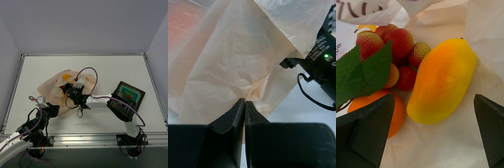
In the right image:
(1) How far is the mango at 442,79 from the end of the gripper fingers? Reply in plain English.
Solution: The gap is 2.5 centimeters.
